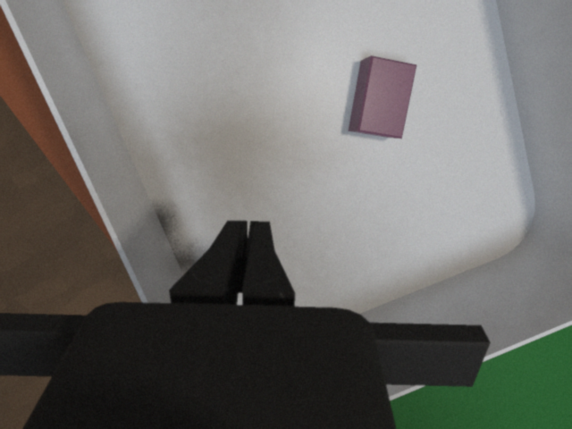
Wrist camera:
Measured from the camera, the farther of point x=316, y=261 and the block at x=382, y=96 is point x=316, y=261.
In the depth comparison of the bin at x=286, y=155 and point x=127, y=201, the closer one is point x=127, y=201.
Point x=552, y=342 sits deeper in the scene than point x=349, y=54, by 7.1 cm.
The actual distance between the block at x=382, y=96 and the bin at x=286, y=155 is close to 6.5 cm.
